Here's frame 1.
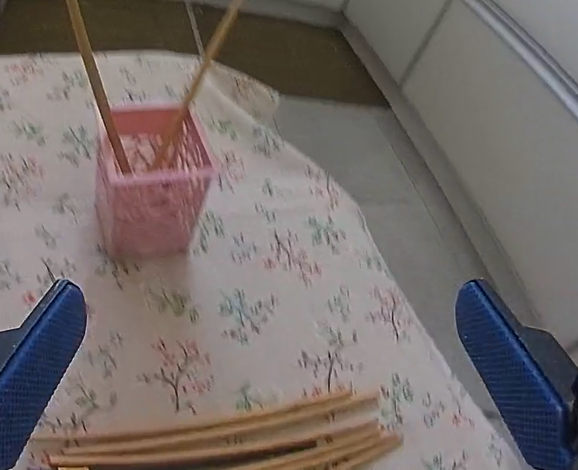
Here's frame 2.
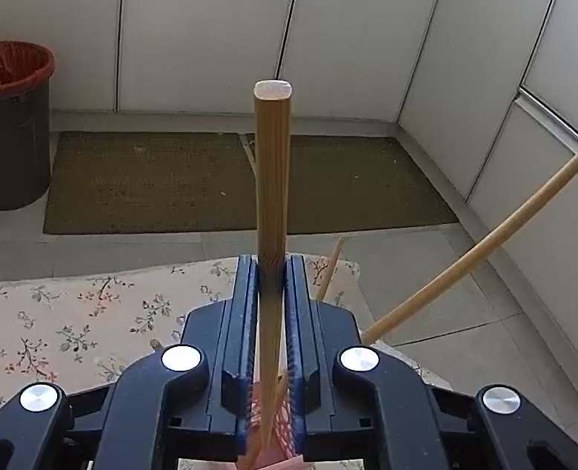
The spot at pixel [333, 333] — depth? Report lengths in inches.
The depth is 3.7in.

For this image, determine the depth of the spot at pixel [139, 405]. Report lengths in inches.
2.6in.

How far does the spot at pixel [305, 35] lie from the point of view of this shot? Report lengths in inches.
Close to 41.4in.

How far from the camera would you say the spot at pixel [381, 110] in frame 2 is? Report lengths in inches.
Roughly 50.7in.

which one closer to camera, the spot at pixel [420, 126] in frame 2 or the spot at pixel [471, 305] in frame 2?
The spot at pixel [471, 305] in frame 2, by the look of it.

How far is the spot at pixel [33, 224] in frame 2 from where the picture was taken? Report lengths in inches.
I'd estimate 33.2in.

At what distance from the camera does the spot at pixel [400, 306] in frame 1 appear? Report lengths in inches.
16.8in.

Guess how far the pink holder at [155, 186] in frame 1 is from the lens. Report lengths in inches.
Depth: 11.4in.

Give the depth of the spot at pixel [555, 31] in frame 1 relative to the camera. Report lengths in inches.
Somewhere near 26.1in.

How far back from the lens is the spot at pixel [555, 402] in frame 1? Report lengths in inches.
It's about 2.8in away.

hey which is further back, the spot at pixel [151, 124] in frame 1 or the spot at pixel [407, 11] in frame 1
That's the spot at pixel [407, 11] in frame 1.

